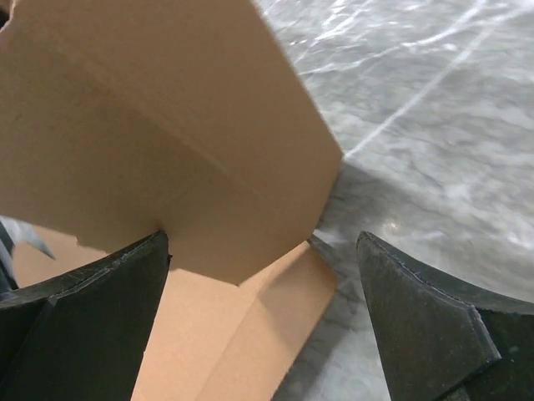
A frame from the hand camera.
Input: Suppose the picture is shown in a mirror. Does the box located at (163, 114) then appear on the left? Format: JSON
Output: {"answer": "no"}
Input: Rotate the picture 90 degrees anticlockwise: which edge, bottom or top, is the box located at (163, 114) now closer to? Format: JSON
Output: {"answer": "bottom"}
